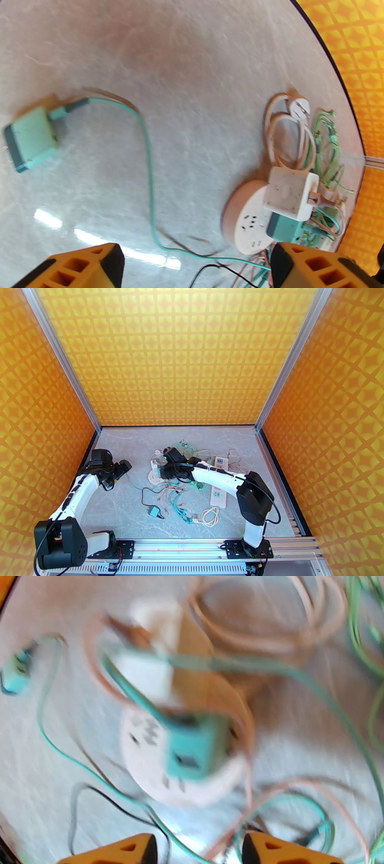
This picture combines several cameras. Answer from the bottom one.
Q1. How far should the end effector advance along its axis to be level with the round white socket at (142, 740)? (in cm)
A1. Looks like 10.2 centimeters.

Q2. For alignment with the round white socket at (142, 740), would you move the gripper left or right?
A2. My answer: left.

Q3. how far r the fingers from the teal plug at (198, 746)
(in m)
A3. 0.049 meters.

